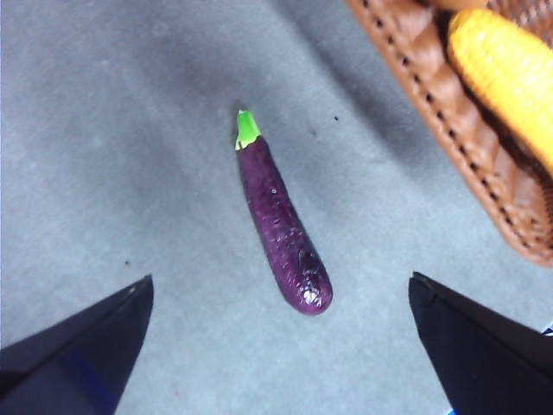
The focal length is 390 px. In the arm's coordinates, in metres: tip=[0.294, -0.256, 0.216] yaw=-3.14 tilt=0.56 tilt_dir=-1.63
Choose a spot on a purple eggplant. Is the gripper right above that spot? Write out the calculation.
Purple eggplant: at (283, 226)
Where the gripper would land: (274, 287)
Offset right in the image ≈ 0.007 m
Offset up in the image ≈ 0.047 m
Image right, in the arm's axes = (cos(yaw), sin(yaw)) = (cos(-3.14), sin(-3.14)) = (-1.000, -0.002)
Image up, in the arm's axes = (-sin(yaw), cos(yaw)) = (0.002, -1.000)
Move = offset right × image right + offset up × image up = 0.007 × (-1.000, -0.002) + 0.047 × (0.002, -1.000) = (-0.007, -0.047) m
Target = tip + move = (0.294, -0.256) + (-0.007, -0.047) = (0.287, -0.303) m
Distance to move = √((-0.007)² + (-0.047)²) = 0.048 m
Lined up (within 0.02 m)? 0.048 ≥ 0.02, so no
